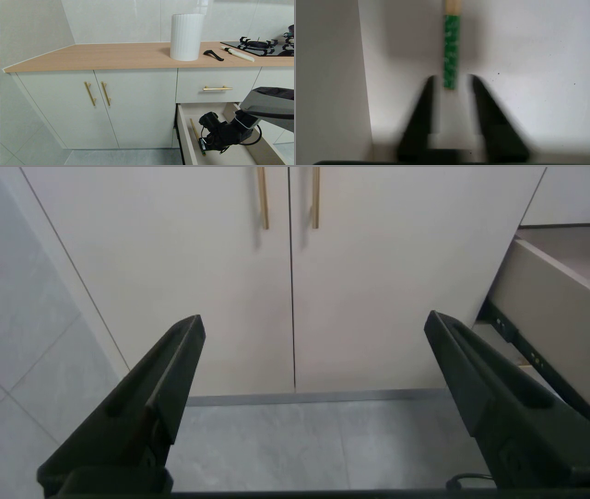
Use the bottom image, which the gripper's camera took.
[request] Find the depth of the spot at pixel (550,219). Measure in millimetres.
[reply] 514 mm
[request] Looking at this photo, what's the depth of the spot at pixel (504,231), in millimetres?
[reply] 525 mm
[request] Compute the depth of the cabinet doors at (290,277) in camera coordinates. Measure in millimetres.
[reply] 579 mm
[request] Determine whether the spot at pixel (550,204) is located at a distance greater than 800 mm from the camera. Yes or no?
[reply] No
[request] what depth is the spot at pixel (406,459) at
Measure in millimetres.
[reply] 775 mm
